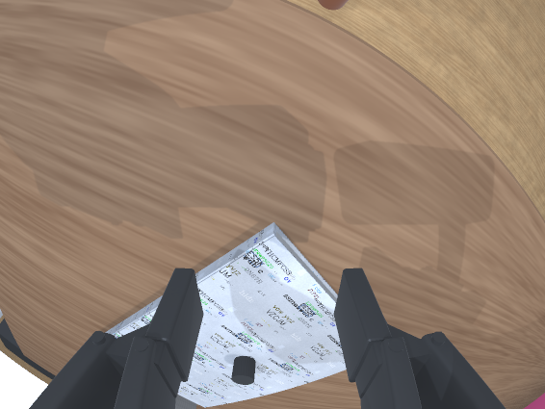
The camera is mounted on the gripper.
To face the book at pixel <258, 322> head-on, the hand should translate 0.6 cm to the left and 5.7 cm down.
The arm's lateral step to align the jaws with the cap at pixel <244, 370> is 1.6 cm to the left.
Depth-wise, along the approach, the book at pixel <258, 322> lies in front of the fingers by 3.4 cm.
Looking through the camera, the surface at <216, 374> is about 19.9 cm away.
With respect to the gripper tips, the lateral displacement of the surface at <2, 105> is 17.8 cm to the left.
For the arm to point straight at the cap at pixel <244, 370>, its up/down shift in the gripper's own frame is 9.9 cm down.
